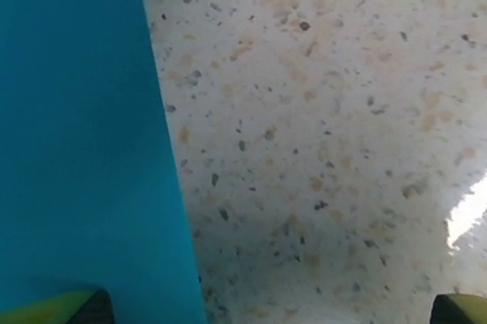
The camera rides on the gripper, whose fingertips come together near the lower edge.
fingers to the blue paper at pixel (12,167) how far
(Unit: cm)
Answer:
6.9 centimetres
